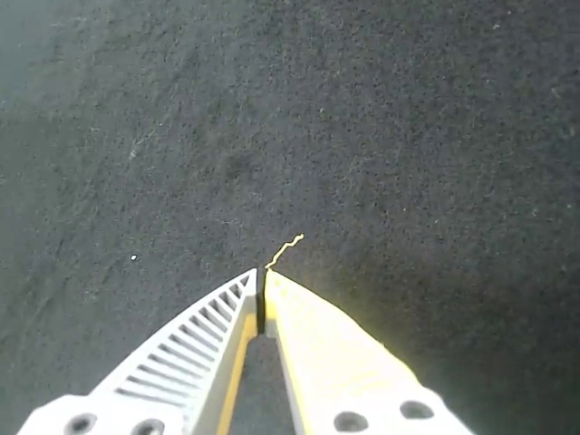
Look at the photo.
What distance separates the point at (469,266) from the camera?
roughly 5.7 inches
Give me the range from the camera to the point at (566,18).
roughly 6.1 inches
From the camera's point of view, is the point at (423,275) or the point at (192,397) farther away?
the point at (423,275)
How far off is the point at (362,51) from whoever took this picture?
roughly 7.0 inches
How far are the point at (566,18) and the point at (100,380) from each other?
roughly 9.3 inches
